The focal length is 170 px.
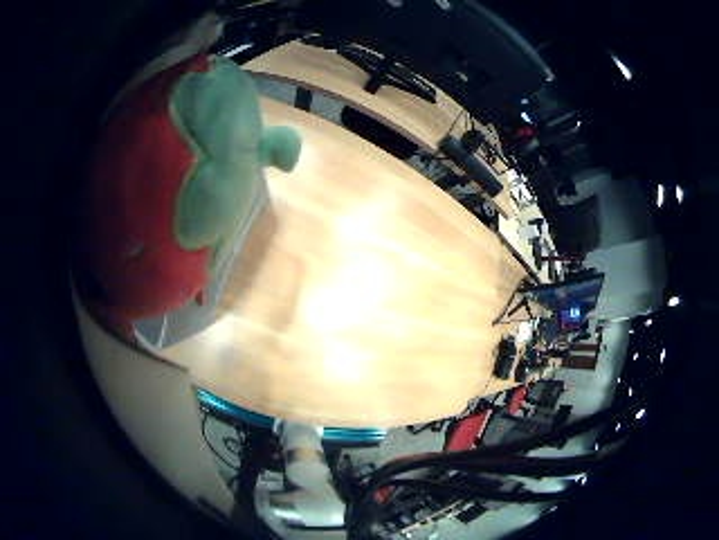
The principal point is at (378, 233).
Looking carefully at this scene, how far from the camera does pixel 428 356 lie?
40.7cm

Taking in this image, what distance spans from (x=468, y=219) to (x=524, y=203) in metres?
0.793

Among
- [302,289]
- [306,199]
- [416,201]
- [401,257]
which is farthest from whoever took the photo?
[416,201]

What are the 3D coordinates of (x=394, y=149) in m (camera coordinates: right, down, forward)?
(0.106, -0.518, 0.824)

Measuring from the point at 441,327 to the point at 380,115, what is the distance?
2.118 feet

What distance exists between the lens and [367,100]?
0.412 meters

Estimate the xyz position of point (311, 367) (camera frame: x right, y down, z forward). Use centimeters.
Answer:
(-13.3, 25.5, 29.5)

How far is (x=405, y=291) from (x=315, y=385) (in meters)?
0.307

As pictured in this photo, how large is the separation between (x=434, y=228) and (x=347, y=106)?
0.847m

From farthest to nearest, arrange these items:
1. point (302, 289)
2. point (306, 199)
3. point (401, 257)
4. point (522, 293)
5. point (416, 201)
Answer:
point (522, 293) > point (416, 201) > point (401, 257) > point (306, 199) > point (302, 289)

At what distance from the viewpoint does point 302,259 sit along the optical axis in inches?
13.14

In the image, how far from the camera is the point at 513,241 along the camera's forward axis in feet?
2.615

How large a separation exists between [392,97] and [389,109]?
3.26 inches

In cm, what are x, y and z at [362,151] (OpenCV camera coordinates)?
(-3.3, -27.1, 44.4)

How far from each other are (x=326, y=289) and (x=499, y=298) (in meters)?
0.772

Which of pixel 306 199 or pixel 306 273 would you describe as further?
pixel 306 199

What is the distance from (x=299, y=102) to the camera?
2.444 ft

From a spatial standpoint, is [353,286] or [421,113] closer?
[353,286]

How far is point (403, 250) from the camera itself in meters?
0.434

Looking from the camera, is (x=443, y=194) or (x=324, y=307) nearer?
(x=324, y=307)

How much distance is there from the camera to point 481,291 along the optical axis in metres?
0.540

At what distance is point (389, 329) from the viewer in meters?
0.380

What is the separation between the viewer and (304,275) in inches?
12.99
